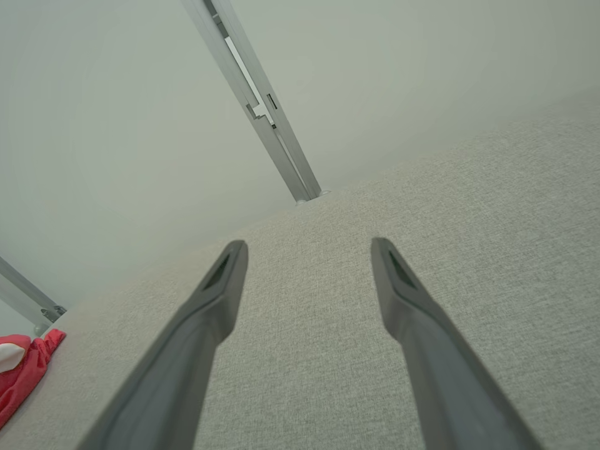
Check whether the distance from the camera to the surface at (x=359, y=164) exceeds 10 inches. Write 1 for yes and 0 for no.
1
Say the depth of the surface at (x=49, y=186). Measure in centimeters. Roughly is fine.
About 82 centimeters from the camera.
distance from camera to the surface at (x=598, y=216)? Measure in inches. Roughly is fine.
9 inches, roughly.
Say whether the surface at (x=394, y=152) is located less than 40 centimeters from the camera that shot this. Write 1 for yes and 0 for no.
0
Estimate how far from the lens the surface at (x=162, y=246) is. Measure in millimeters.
Its depth is about 910 millimeters.
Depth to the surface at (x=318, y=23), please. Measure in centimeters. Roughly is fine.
About 59 centimeters from the camera.
